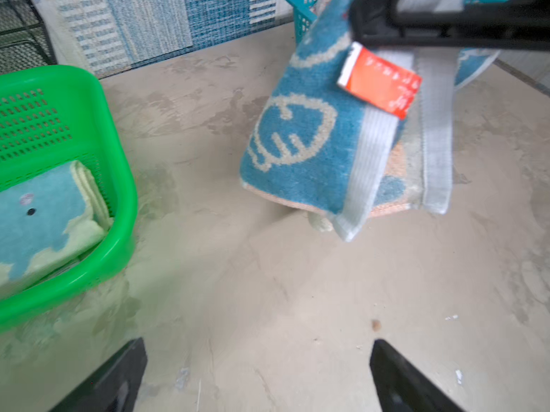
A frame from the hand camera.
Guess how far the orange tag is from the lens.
Depth: 9.8cm.
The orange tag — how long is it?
It's 3.2cm long.
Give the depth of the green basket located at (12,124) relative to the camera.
Around 29.4cm.
